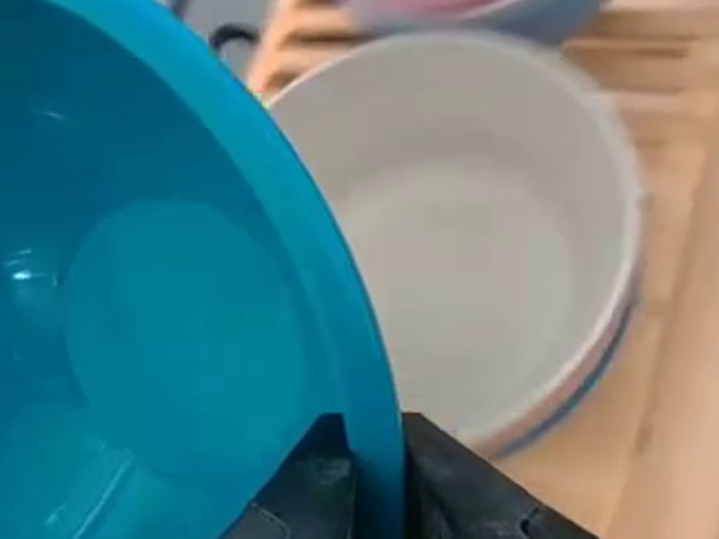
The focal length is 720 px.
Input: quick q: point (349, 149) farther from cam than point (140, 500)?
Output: yes
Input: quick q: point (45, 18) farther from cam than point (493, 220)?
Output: no
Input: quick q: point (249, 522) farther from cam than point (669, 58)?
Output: no
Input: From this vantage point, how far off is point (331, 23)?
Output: 0.431 m
